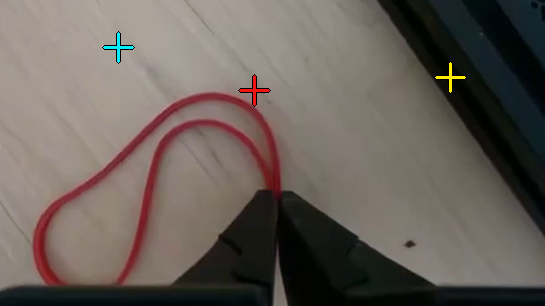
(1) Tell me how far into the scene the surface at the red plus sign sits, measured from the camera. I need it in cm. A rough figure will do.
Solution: Approx. 10 cm
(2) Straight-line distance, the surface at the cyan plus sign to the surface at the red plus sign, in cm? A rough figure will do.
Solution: Approx. 4 cm
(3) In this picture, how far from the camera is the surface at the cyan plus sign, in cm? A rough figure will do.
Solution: Approx. 9 cm
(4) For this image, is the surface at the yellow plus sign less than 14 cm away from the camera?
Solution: Yes
